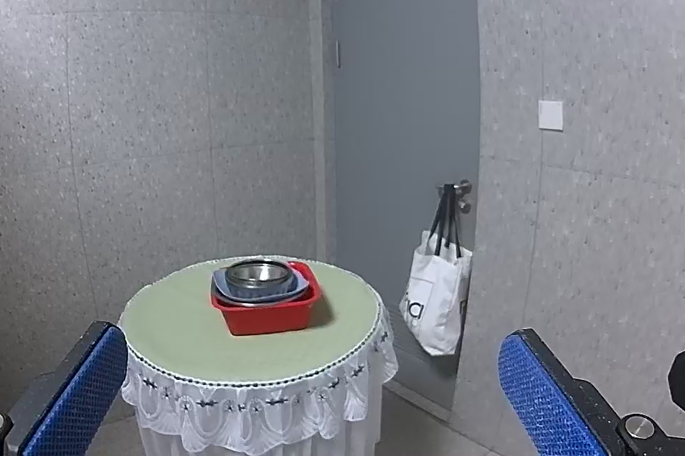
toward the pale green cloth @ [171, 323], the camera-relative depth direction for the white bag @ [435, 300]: closer
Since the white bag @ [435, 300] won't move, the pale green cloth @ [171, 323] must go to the right in the image to meet it.
